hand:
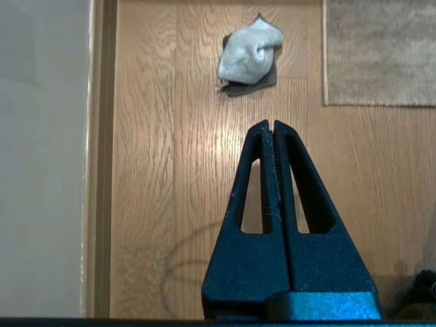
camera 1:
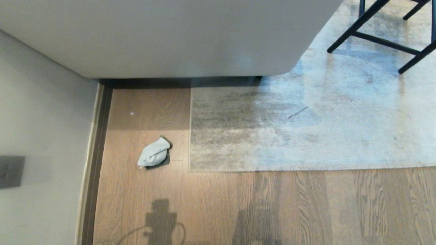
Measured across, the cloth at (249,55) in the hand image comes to 93 millimeters.
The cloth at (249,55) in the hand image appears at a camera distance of 529 millimeters.
